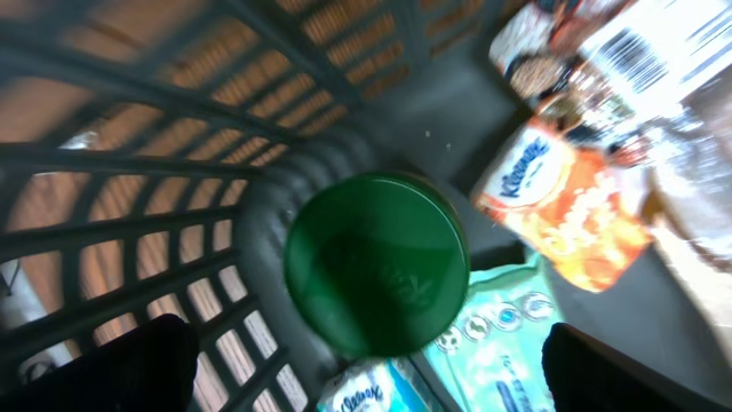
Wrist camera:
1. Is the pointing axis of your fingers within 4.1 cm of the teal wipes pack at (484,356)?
no
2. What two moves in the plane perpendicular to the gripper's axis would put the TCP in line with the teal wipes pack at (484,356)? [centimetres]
6.0 cm to the right, then 7.7 cm down
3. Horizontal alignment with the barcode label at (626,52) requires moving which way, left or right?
right
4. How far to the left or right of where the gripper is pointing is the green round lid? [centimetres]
0.4 cm to the right
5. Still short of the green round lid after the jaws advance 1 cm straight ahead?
yes
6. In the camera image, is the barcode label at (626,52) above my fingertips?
yes
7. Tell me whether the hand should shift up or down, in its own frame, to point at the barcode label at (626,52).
up
